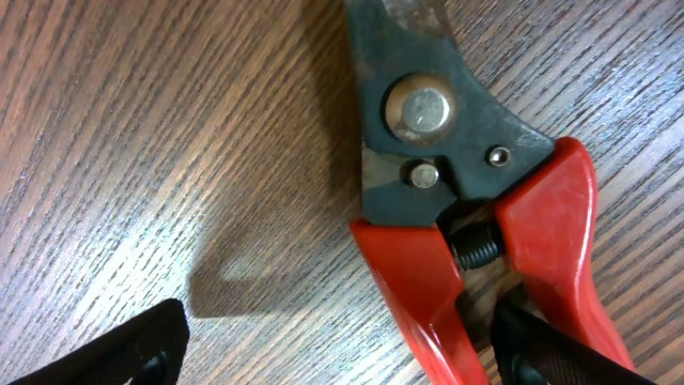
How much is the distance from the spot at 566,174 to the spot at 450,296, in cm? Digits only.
3.6
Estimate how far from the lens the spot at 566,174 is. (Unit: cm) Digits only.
7.0
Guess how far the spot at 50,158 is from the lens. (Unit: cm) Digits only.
8.9
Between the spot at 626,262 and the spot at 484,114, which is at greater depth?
spot at 626,262
